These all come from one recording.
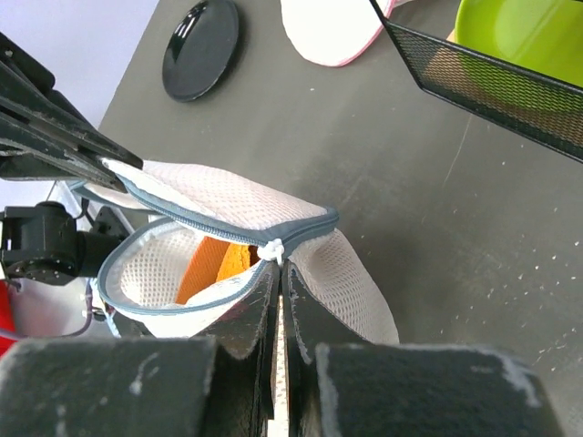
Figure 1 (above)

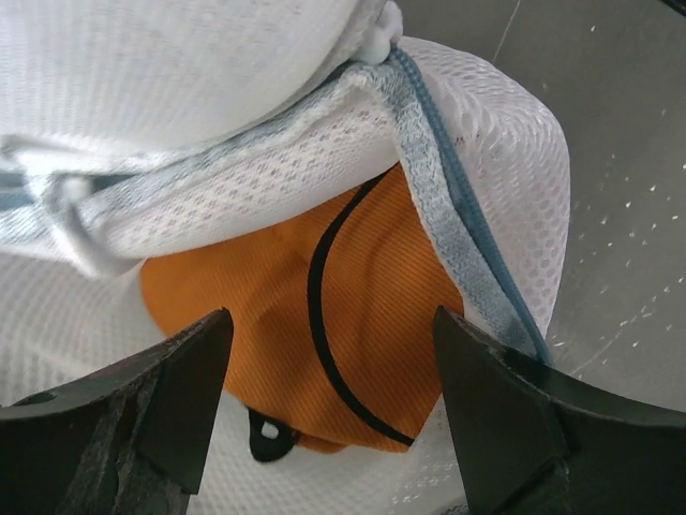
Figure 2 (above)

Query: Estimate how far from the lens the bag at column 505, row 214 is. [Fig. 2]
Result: Around 4.4in.
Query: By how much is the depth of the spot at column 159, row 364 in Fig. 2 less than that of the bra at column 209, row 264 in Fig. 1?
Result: 4.0in.
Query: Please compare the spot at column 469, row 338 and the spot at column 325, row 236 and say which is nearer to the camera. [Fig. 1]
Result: The spot at column 325, row 236.
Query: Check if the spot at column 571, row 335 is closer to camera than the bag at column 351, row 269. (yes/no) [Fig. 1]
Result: No.
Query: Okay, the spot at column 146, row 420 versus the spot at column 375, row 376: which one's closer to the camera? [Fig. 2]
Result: The spot at column 146, row 420.
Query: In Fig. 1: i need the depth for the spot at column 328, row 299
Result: Around 6.7in.
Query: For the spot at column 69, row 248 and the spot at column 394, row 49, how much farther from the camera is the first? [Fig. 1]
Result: Around 3.7in.
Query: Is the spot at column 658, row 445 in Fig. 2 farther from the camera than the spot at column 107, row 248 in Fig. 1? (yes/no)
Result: No.
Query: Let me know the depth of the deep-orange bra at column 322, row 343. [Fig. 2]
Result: Around 7.0in.
